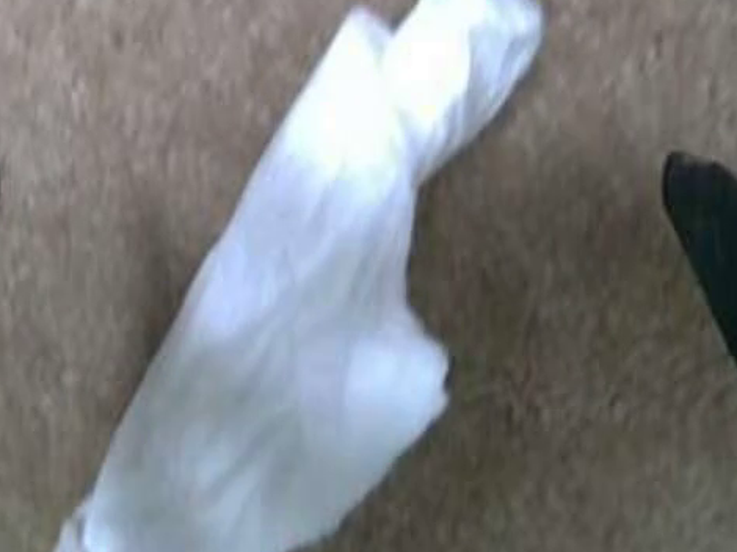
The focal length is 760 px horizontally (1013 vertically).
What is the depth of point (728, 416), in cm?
15.0
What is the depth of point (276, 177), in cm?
14.7
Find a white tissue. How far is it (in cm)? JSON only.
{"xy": [294, 377], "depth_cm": 13.6}
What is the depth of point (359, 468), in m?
0.13
